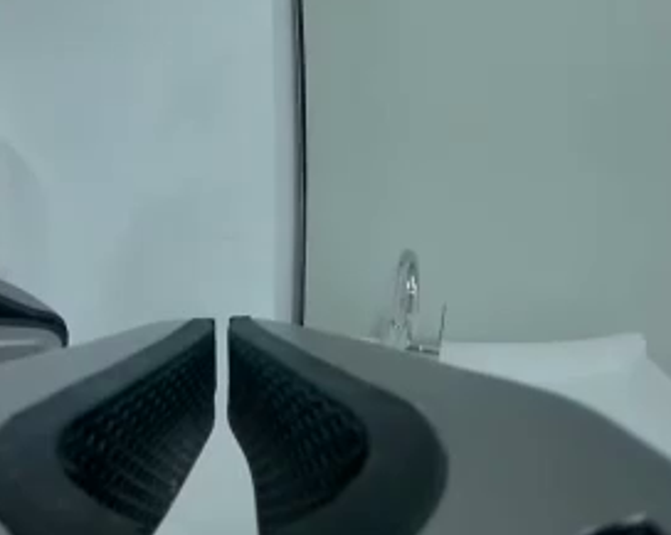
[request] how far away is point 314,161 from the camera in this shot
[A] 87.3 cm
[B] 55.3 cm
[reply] A
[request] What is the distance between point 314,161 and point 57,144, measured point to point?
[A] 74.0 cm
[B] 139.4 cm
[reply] A
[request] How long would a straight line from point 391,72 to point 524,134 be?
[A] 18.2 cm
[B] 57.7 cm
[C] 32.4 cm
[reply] C
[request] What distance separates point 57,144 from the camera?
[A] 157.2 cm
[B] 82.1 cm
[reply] B
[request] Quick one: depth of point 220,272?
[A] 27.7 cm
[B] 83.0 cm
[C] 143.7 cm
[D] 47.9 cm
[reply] B
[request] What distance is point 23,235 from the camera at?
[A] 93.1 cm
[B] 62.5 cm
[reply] A
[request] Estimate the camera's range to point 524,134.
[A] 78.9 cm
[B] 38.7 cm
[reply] A
